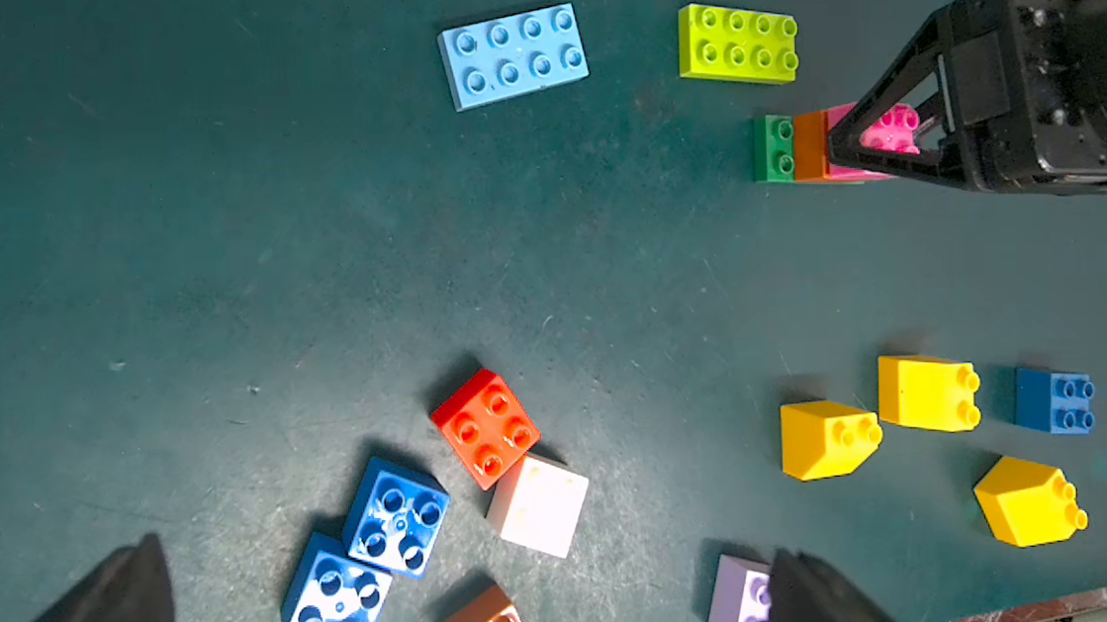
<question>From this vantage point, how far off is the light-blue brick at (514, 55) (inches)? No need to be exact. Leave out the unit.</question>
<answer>11</answer>
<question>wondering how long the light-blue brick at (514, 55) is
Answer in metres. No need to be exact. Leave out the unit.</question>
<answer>0.06</answer>
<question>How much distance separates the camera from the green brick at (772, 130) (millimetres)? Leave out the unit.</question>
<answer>325</answer>
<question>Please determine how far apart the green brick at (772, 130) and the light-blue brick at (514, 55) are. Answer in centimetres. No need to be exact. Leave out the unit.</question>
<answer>14</answer>
